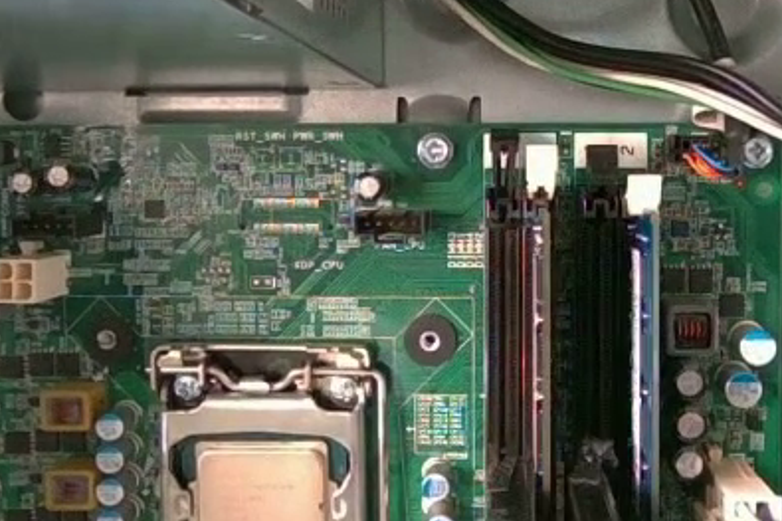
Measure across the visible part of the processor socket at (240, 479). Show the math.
Real span ≈ 5.1 cm
Endpoints: (161, 484), (386, 471)
Apparent span = √((386 − 161)² + (484 − 471)²) = 225 px
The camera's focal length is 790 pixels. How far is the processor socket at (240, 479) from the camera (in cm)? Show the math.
Distance = focal length × real span / apparent span = 790 × 5.1 / 225 = 17.9 cm
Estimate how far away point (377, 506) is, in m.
0.178
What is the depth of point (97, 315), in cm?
18.1
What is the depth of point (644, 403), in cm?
15.1
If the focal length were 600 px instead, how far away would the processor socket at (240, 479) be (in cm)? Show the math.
Distance = focal length × real span / apparent span = 600 × 5.1 / 225 = 13.6 cm
